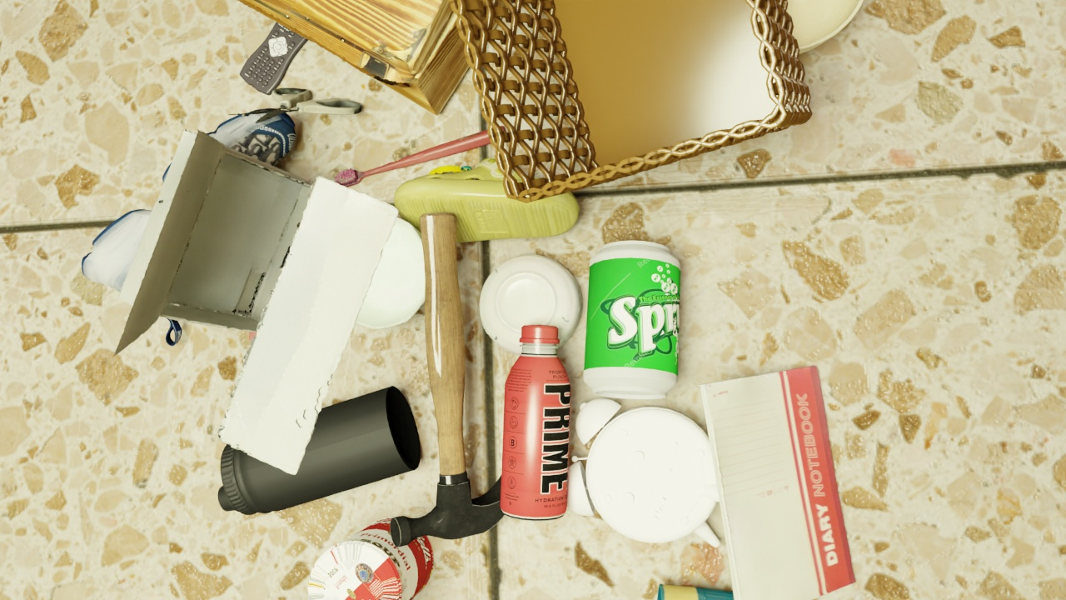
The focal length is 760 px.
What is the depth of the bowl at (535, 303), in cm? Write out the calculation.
Opposite edges: (478, 304), (581, 304)
Real size across the view ≈ 10.4 cm
Apparent size = 581 - 478 = 103 px
Depth = focal length · real size / apparent size = 760 · 10.4 / 103 = 76.7 cm
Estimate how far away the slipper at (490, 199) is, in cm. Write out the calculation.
Opposite edges: (394, 205), (573, 195)
Real size across the view ≈ 17.9 cm
Apparent size = √((573 - 394)² + (205 - 195)²) = 179 px
Depth = focal length · real size / apparent size = 760 · 17.9 / 179 = 76.0 cm
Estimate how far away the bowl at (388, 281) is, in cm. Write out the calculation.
Opposite edges: (412, 225), (372, 329)
Real size across the view ≈ 11.4 cm
Apparent size = √((412 - 372)² + (329 - 225)²) = 111 px
Depth = focal length · real size / apparent size = 760 · 11.4 / 111 = 78.1 cm
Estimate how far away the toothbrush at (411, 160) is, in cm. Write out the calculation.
Opposite edges: (335, 182), (488, 135)
Real size across the view ≈ 16.9 cm
Apparent size = √((488 - 335)² + (182 - 135)²) = 160 px
Depth = focal length · real size / apparent size = 760 · 16.9 / 160 = 80.3 cm
